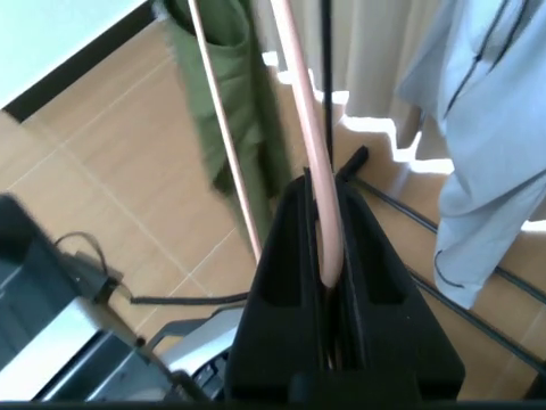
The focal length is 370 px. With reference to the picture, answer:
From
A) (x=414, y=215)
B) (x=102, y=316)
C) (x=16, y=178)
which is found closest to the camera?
(x=102, y=316)

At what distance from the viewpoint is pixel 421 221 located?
1075 millimetres

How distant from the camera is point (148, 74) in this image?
1.548 meters

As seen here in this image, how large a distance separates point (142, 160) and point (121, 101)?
31.6 centimetres

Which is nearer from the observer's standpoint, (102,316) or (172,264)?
(102,316)

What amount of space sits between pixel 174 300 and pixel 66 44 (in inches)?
48.59

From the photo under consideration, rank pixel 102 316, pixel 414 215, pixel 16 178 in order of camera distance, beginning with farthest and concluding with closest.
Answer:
pixel 16 178
pixel 414 215
pixel 102 316

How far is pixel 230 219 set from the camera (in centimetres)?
123.0

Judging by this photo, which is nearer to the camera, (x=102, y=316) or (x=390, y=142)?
(x=102, y=316)

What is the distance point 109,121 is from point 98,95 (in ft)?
0.535

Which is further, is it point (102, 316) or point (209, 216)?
point (209, 216)

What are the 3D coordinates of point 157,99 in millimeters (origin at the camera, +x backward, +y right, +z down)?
(-1490, -452, -414)

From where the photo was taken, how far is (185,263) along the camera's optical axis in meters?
1.195

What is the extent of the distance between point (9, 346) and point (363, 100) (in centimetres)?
109.6

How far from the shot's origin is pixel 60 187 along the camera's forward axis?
1.434 meters

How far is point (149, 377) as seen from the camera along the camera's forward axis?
0.387 metres

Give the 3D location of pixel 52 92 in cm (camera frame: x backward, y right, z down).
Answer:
(-165.7, -95.2, -48.6)

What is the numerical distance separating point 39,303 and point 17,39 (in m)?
1.529

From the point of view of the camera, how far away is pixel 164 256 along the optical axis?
1.221 metres

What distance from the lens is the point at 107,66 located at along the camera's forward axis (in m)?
1.633

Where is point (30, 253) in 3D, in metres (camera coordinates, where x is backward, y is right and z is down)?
(-0.442, -0.280, 0.056)

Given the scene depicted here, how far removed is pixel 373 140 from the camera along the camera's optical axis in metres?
1.214

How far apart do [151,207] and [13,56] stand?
89.9cm
